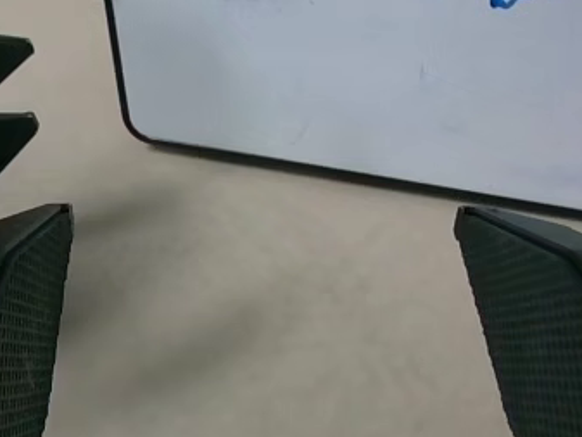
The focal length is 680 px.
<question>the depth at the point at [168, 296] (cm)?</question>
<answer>27.6 centimeters</answer>
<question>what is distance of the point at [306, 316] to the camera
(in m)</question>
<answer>0.266 meters</answer>
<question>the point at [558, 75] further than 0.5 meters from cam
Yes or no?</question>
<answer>No</answer>
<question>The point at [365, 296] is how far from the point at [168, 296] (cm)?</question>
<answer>7.7 centimeters</answer>
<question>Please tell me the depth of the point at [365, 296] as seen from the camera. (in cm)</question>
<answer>27.0 centimeters</answer>
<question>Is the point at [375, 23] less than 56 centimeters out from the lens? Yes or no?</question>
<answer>Yes</answer>
